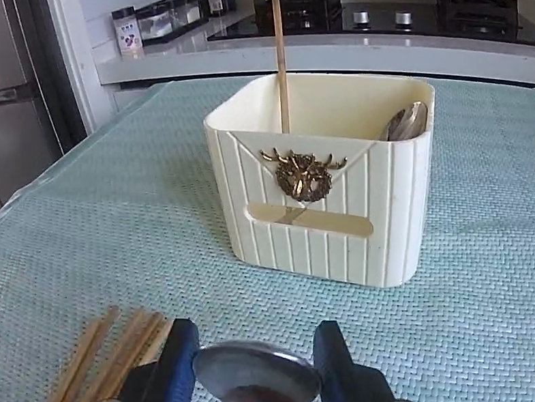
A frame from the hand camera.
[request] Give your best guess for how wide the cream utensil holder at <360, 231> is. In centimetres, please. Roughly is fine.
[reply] 15 centimetres
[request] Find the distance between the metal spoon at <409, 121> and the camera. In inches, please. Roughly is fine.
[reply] 13 inches
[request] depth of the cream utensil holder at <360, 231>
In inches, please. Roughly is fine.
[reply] 11 inches
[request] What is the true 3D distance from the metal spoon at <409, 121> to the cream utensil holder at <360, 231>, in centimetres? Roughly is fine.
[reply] 11 centimetres
